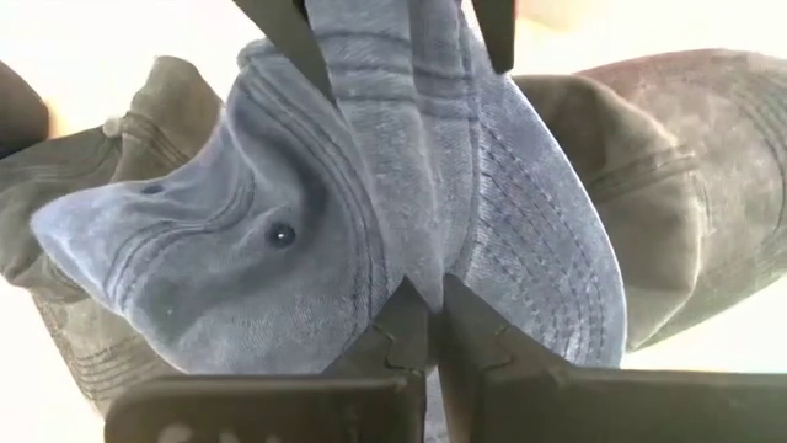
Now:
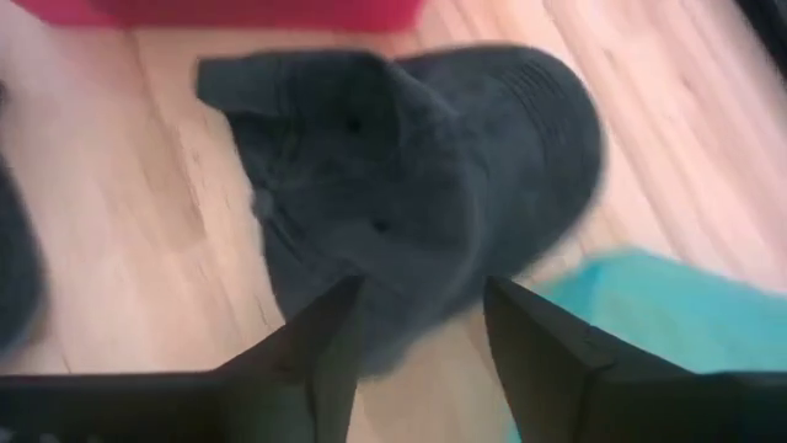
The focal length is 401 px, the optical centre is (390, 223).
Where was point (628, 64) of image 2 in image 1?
out of view
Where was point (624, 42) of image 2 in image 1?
out of view
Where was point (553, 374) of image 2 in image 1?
on the gripper
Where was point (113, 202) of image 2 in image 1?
hidden
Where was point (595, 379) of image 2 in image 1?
on the gripper
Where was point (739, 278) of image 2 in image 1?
out of view
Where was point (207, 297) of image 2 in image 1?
hidden
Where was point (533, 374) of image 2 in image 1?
on the gripper
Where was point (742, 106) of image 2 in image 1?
out of view
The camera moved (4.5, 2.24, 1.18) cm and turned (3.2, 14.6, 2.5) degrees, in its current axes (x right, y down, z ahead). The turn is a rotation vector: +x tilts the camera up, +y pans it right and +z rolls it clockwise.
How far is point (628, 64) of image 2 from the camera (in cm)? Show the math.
In image 1: out of view, so can't triangulate
Depth ≈ 26.6 cm
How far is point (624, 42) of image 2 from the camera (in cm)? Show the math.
In image 1: out of view, so can't triangulate
Depth ≈ 26.9 cm
